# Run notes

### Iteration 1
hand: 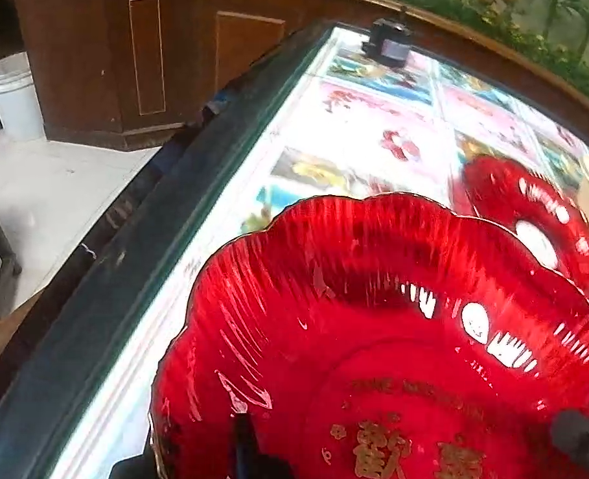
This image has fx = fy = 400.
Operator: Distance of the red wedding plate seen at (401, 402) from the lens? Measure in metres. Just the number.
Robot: 0.160

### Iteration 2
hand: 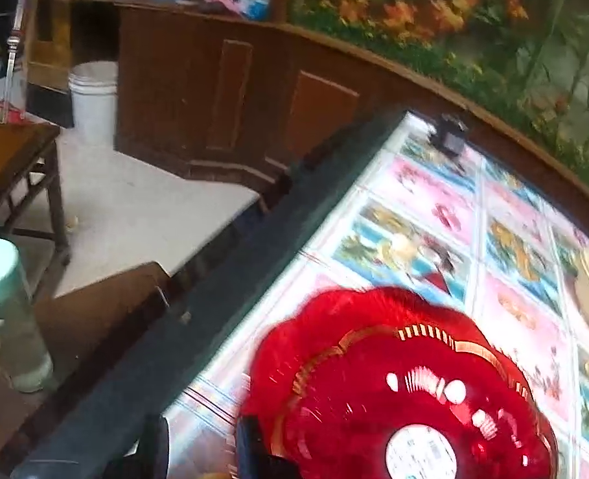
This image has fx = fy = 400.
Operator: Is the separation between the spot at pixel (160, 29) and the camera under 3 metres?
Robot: Yep.
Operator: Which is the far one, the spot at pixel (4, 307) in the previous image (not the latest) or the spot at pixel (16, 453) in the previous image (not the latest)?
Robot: spot at pixel (4, 307) in the previous image (not the latest)
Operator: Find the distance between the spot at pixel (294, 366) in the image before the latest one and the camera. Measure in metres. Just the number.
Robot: 0.154
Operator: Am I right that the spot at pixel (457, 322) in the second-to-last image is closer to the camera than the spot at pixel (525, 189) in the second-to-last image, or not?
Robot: Yep.
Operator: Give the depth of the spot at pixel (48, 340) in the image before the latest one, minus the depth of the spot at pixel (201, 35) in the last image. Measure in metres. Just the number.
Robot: -1.116
